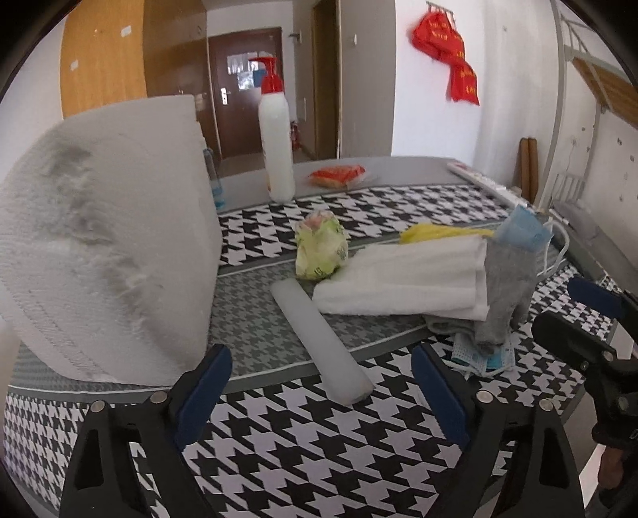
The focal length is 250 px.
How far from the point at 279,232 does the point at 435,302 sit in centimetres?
18.0

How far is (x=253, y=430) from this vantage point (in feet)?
0.387

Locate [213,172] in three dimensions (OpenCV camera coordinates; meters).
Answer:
(-0.148, -0.145, 0.292)

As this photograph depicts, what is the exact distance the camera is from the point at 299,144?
3188 millimetres

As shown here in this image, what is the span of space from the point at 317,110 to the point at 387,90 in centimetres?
146.4

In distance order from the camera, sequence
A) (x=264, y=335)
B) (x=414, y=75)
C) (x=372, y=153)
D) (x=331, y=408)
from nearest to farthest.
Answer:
(x=331, y=408), (x=264, y=335), (x=414, y=75), (x=372, y=153)

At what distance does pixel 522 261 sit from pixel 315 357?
16.4 cm

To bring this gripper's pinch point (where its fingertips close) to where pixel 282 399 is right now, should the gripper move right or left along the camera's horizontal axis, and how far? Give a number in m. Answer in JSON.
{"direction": "left", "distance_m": 0.023}

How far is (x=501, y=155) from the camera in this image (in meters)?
1.389

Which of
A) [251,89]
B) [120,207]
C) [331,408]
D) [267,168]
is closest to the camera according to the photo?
[120,207]

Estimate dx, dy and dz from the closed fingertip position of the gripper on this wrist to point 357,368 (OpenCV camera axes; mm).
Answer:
(22, 20, 8)

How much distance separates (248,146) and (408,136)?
282.4 cm

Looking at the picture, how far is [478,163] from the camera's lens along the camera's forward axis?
139.9cm

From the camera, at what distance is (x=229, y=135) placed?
2993 mm

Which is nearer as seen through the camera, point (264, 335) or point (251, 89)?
point (264, 335)

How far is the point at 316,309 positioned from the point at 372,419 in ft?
0.282

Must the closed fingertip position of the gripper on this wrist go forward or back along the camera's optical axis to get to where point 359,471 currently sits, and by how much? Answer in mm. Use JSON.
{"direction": "back", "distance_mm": 31}

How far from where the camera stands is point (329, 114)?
2245mm

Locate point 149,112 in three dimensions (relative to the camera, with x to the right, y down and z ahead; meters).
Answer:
(-0.091, -0.088, 0.084)

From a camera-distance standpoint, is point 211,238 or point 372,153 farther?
point 372,153

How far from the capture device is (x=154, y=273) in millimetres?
99

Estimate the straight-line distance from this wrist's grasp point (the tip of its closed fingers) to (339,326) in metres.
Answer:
0.043

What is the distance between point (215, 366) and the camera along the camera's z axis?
0.090 m

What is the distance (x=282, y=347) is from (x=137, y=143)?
15.0 cm

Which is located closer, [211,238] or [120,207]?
[120,207]

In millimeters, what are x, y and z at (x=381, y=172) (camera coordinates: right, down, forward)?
(109, -189, 404)

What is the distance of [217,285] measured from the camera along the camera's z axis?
20.5 centimetres
